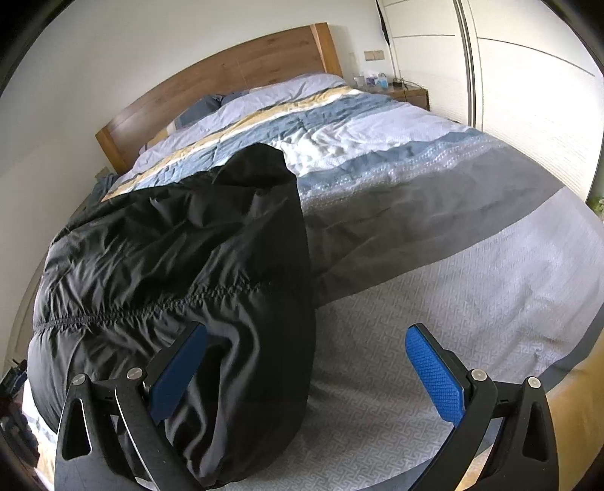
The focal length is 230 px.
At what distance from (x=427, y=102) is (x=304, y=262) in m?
1.684

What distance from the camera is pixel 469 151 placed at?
32.5cm

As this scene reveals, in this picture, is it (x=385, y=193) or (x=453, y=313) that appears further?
(x=385, y=193)

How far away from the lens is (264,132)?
0.714 metres

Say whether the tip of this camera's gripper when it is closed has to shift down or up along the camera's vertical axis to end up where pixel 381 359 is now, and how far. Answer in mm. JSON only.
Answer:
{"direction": "down", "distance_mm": 50}

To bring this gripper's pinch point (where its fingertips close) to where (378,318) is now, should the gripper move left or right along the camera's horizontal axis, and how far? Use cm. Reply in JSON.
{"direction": "right", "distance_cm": 6.5}

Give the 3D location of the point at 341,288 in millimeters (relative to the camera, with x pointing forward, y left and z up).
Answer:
(233, -35, -32)

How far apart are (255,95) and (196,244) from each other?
1.258m

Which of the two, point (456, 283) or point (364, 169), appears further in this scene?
point (364, 169)

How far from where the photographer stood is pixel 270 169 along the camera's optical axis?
23.1 centimetres

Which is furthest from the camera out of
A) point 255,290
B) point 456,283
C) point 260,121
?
point 260,121

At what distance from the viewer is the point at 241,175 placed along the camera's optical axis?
0.215 metres

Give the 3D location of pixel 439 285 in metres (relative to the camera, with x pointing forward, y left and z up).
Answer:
(0.202, -0.131, -0.028)

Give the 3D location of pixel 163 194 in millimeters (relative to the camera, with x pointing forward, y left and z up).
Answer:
(198, 145, 63)

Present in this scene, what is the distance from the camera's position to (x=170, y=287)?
0.153 m

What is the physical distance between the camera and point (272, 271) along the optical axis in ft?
0.518

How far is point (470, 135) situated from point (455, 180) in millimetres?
207

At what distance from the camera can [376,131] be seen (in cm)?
49.7

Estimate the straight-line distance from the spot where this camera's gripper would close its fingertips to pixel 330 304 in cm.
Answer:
9.9

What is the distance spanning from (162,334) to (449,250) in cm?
28.2

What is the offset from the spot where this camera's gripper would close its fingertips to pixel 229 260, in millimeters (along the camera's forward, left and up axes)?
(27, 55, 35)

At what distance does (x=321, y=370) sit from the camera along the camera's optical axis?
18.6 cm

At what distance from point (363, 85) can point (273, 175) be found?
1600mm

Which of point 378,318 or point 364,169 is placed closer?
point 378,318

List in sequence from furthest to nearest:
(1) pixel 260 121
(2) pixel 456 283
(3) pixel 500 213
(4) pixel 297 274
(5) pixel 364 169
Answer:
1. (1) pixel 260 121
2. (5) pixel 364 169
3. (3) pixel 500 213
4. (2) pixel 456 283
5. (4) pixel 297 274

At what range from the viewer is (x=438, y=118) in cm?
47.7

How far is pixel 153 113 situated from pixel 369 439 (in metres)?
1.873
